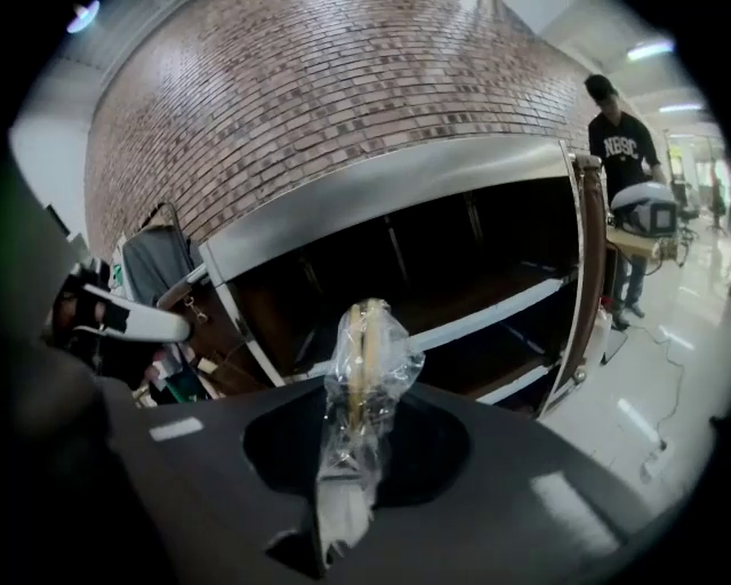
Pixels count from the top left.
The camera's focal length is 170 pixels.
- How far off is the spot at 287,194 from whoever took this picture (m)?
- 0.202 m.
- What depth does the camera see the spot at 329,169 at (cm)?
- 62.5 cm.
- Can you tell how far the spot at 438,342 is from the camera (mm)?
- 316 mm.
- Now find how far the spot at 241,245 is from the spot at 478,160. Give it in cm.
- 36.9 cm.
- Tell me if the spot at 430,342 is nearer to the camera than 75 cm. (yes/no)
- Yes.
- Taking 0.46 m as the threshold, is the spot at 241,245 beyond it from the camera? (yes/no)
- No.
